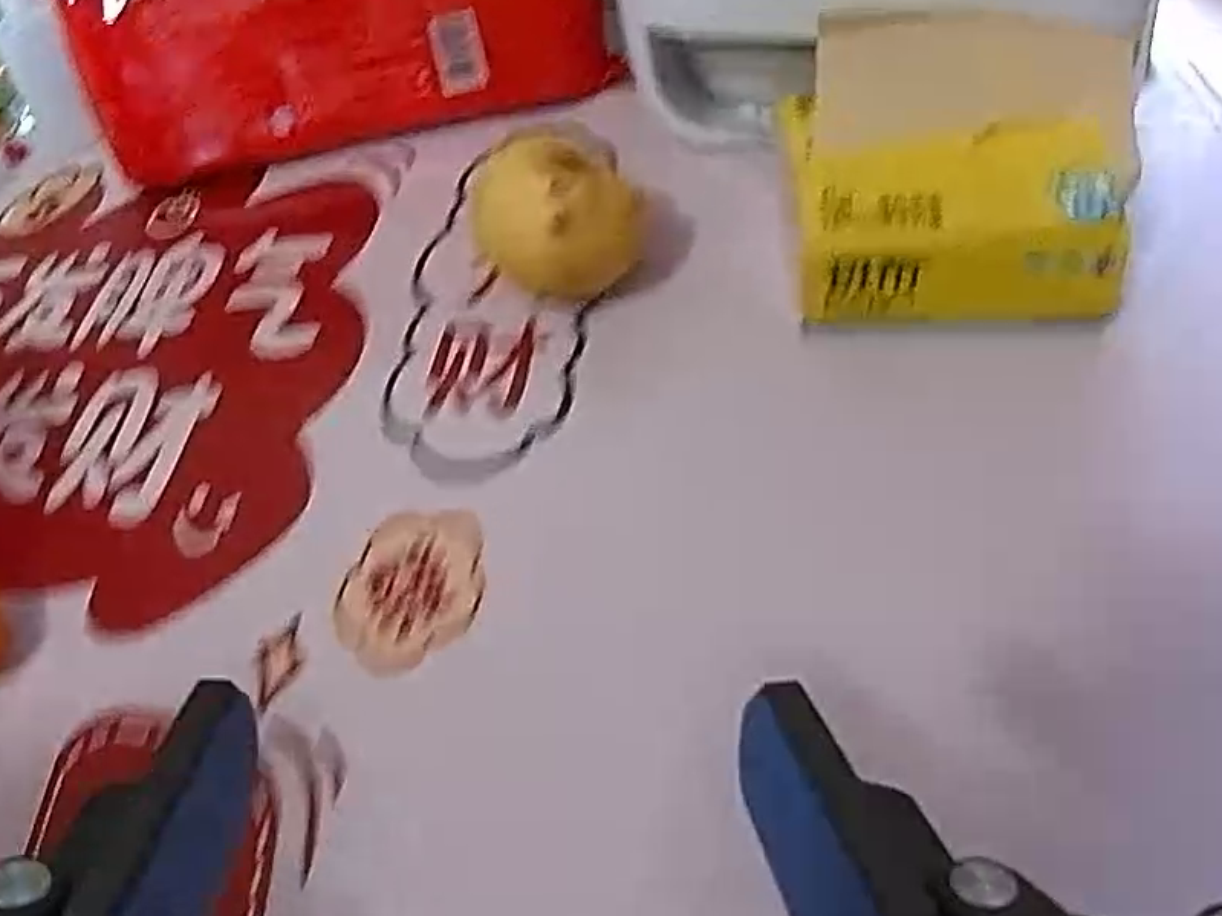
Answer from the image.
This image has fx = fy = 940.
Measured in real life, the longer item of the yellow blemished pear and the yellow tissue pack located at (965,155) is the yellow tissue pack.
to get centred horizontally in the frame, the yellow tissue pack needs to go left.
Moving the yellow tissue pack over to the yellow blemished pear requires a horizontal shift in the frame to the left.
